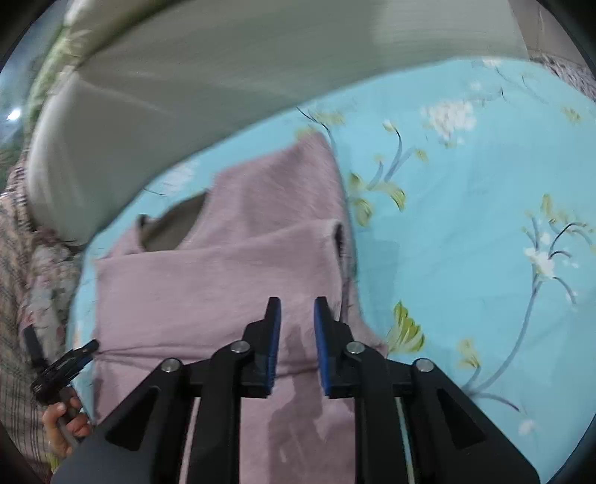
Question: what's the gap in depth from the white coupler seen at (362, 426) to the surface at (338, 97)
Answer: I don't see any white coupler in this image.

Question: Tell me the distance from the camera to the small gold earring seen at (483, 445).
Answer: I'd need a view that shows the small gold earring, and this one doesn't.

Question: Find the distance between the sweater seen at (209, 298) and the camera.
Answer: approximately 0.178 m

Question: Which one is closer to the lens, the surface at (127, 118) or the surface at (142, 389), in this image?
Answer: the surface at (142, 389)

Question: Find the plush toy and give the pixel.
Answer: There isn't a plush toy in this view.

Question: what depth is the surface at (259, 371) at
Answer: approximately 0.069 m

